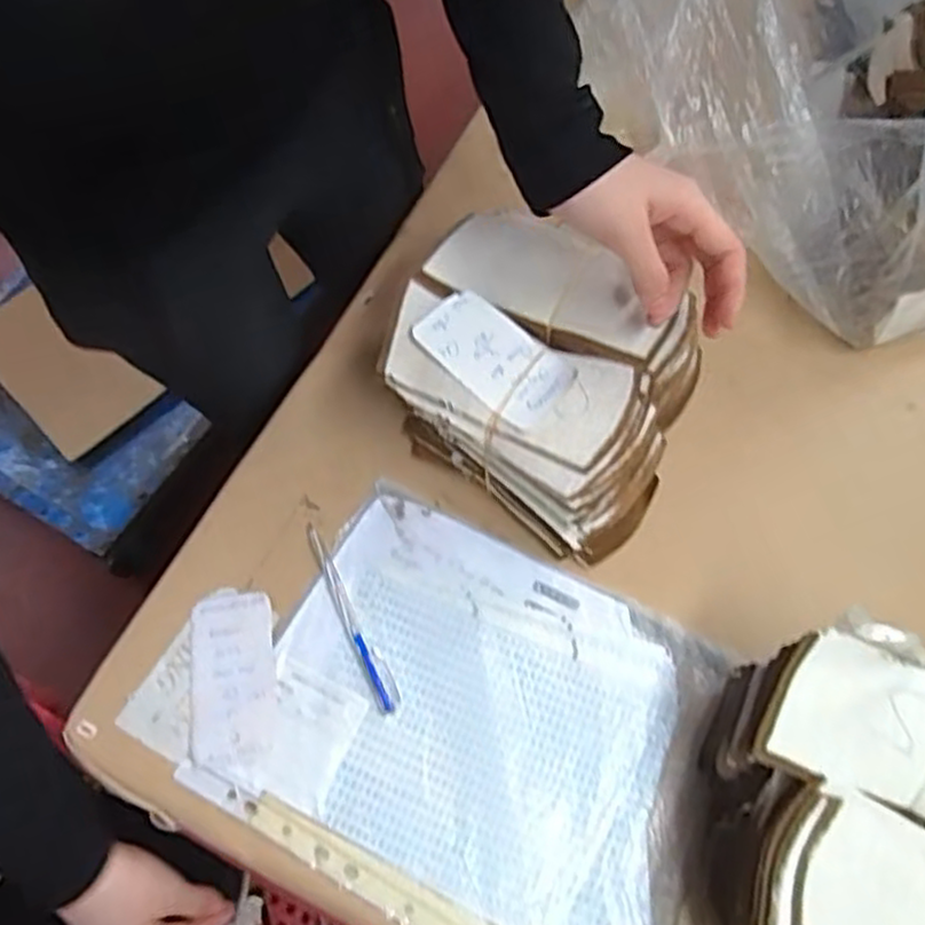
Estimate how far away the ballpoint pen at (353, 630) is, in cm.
51.8
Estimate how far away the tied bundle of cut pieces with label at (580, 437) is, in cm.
53.3
